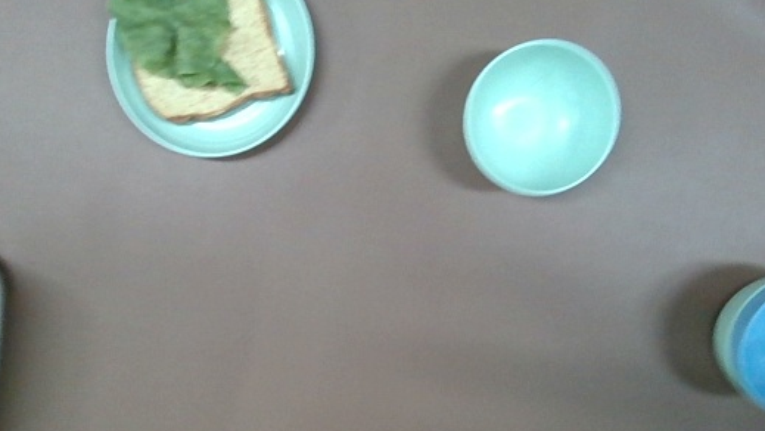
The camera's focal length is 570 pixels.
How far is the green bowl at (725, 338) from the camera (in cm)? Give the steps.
Physical span: about 10.6 cm
Edges: (750, 284), (750, 400)
Span in the image = 400 - 284 = 116 px
Depth = focal length * physical span / span in the image = 570 * 10.6 / 116 = 52.1 cm
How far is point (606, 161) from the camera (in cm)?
55.9
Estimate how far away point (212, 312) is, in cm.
60.4
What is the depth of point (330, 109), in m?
0.568
